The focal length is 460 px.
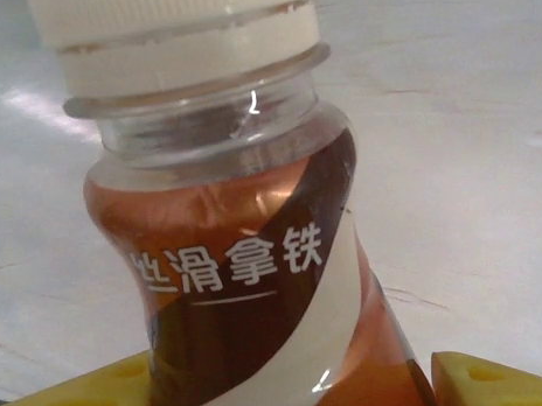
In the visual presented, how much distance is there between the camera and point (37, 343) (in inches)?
5.81

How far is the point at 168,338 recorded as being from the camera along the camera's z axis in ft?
0.225

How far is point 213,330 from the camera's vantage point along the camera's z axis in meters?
0.065

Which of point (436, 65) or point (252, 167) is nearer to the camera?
point (252, 167)

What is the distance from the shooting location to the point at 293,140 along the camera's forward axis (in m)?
0.064

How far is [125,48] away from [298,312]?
0.139 feet

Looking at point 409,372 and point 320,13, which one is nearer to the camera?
point 409,372

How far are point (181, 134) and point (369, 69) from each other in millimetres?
73

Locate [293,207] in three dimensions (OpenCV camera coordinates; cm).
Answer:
(0.3, 0.1, 6.1)

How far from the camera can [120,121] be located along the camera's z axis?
0.066 m

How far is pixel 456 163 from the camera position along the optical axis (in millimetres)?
139

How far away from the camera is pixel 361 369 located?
0.221 ft

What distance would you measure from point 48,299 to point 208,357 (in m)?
0.093

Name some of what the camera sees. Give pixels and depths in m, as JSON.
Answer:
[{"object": "brown bottle", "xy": [248, 319], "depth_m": 0.064}]

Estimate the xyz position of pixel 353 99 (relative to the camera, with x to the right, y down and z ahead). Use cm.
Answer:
(2.3, -2.8, 12.4)

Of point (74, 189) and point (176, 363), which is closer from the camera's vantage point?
point (176, 363)

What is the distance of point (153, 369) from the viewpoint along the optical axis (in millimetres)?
73
